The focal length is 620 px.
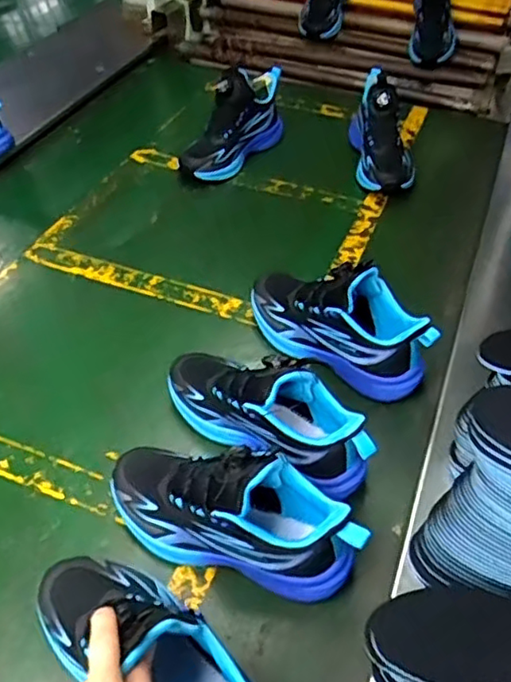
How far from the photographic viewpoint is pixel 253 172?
102.4cm

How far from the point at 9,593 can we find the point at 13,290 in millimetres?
418

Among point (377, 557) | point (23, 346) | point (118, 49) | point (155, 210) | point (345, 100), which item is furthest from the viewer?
point (118, 49)

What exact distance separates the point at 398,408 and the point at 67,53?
1.060 meters

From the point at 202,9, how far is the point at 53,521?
1205 millimetres

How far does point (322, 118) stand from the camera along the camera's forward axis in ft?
3.858

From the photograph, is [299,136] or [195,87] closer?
[299,136]

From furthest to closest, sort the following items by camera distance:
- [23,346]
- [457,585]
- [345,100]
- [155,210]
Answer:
[345,100] > [155,210] > [23,346] > [457,585]

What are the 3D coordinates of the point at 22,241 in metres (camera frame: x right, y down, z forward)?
(-0.338, -0.145, 0.913)

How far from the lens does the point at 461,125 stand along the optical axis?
1.163m

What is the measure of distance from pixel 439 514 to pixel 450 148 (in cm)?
85.9

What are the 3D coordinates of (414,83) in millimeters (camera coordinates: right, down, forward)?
(333, -541, 1279)

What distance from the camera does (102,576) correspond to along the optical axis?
1.755 ft

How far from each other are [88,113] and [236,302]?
0.598 metres

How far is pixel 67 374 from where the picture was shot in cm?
72.5

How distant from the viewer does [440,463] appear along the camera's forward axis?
0.636 metres

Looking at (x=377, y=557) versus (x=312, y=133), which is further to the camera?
(x=312, y=133)

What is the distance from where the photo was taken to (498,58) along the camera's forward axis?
119.0 centimetres

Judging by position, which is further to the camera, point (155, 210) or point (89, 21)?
point (89, 21)

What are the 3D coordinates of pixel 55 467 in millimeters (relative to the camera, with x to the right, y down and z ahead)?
(-209, 132, 663)

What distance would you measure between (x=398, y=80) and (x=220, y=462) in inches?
41.26

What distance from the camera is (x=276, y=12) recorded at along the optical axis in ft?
4.509

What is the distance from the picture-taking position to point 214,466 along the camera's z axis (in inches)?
22.03
